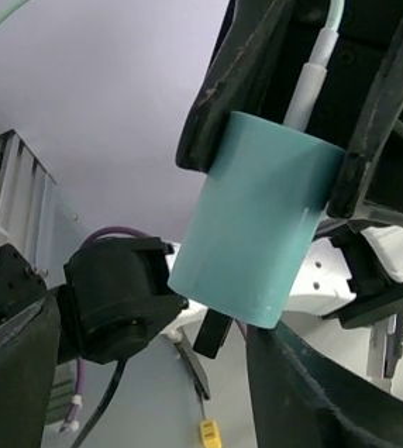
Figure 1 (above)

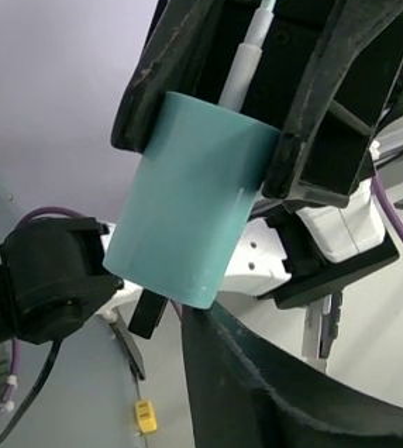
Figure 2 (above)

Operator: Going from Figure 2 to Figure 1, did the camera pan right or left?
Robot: Left.
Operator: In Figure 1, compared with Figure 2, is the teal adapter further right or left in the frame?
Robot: Right.
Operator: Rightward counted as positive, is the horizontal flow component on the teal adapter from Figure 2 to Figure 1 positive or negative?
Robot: Positive.
